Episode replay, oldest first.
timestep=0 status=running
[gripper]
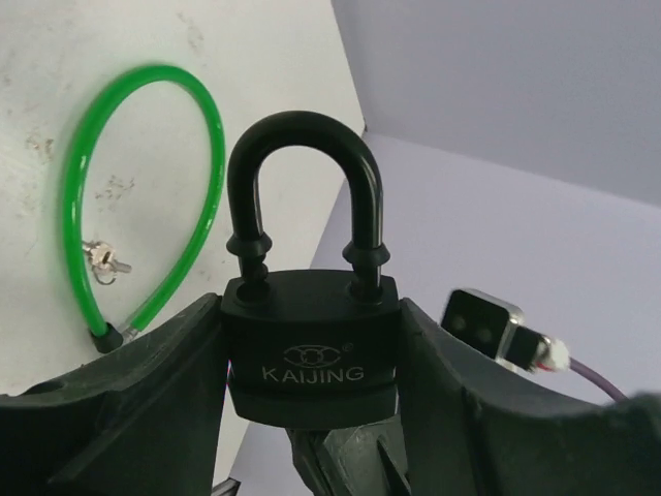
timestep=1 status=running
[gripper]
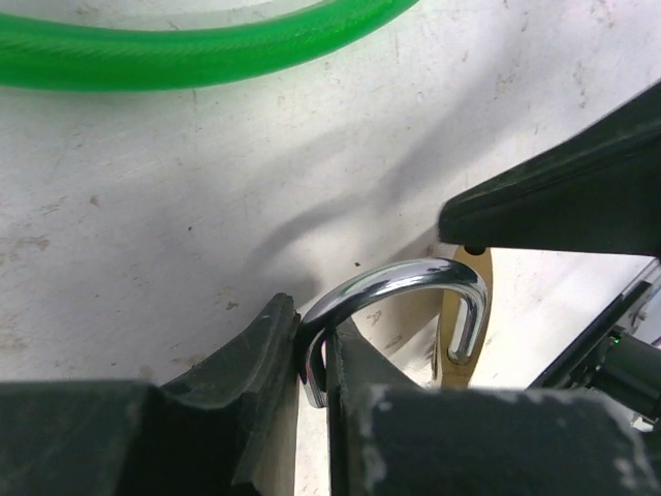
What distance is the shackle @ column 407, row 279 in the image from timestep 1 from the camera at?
Approximately 11 cm.
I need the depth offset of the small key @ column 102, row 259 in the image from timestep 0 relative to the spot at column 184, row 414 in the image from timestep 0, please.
Approximately 25 cm.
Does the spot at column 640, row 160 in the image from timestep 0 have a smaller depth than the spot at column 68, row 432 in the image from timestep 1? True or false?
False.
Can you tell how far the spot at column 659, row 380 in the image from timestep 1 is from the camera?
Approximately 38 cm.
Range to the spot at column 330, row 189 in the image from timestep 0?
Approximately 81 cm.
